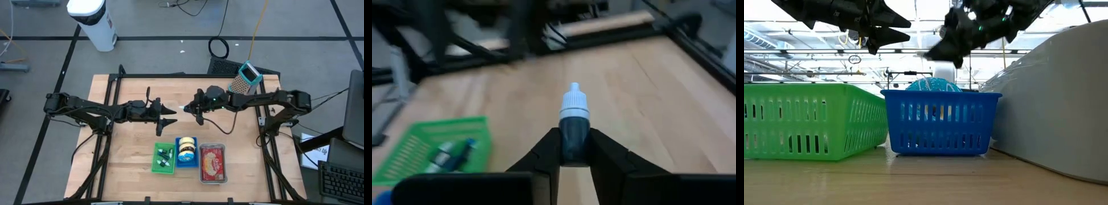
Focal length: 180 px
The range from the camera to the white cap seen at (574, 108) is 10.2 centimetres.
The end effector points straight at the white cap seen at (574, 108) after shifting 0.0 centimetres right and 1.7 centimetres up.
